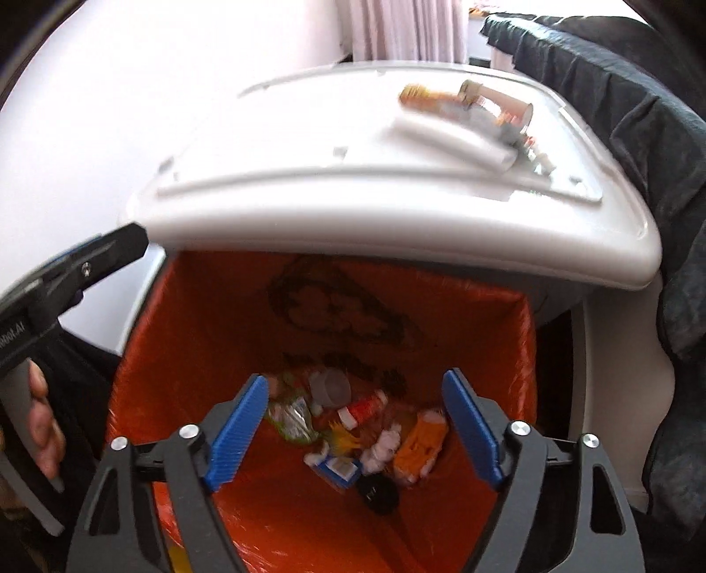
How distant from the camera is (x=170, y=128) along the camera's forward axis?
486 millimetres

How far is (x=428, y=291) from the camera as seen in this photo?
207mm

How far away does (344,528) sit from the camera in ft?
0.949

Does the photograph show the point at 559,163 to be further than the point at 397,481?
No

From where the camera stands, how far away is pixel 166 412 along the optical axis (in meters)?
0.245

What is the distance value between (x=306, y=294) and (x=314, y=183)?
11.6 cm

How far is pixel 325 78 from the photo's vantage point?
0.352 meters

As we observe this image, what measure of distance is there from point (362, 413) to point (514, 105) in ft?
1.519

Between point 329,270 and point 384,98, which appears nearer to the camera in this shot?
point 329,270

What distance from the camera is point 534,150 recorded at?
16.3cm

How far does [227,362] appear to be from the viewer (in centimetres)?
36.0

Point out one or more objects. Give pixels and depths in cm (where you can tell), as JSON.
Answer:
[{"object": "red-and-white tube", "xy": [364, 408], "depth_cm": 41.4}, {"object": "crumpled clear wrapper", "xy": [291, 414]}, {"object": "cardboard-coloured roll", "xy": [494, 99], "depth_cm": 19.0}, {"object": "white plastic lid", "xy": [397, 212], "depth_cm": 16.4}, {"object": "white tube", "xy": [455, 139], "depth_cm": 18.5}, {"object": "orange carton", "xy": [419, 445], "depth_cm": 34.5}]

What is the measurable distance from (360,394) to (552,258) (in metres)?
0.356

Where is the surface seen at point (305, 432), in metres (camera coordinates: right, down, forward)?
(-0.080, 0.201, 0.391)

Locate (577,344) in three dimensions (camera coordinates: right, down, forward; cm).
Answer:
(34.6, 6.1, 31.6)

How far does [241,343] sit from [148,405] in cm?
18.1

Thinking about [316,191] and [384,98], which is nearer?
[316,191]

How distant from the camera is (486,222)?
15.1 centimetres
